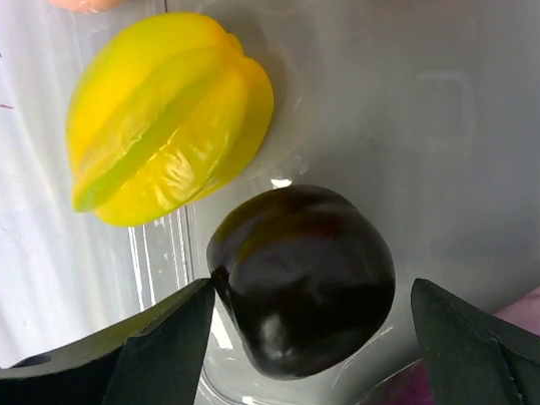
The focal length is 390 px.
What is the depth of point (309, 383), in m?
0.202
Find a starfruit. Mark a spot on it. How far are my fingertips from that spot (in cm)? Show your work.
Where the fingertips would meet: pixel (310, 288), depth ≈ 14.9 cm
Starfruit: pixel (166, 117), depth ≈ 12.4 cm
Ahead = object depth − fingertip depth = 12.4 − 14.9 = -2.5 cm
Right of the fingertips ≈ -4.6 cm
Down from the fingertips ≈ -5.7 cm
Straight-line distance = √(ahead² + right² + down²) = √((-2.5)² + (-4.6)² + (-5.7)²) = 7.7 cm
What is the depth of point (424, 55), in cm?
14.2
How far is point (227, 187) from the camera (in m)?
0.179
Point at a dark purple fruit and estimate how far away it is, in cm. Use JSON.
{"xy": [302, 278], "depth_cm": 11.4}
